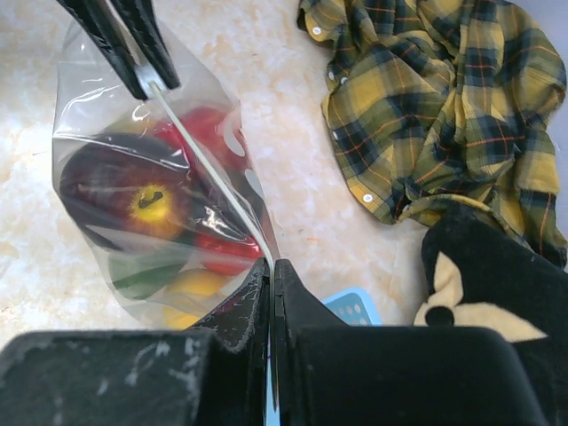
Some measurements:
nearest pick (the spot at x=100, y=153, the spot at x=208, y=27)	the spot at x=100, y=153
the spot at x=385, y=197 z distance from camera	460 mm
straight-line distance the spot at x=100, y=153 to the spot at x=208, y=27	380 mm
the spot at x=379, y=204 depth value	459 mm
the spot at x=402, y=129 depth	497 mm
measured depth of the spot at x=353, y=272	445 mm
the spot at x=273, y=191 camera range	441 mm
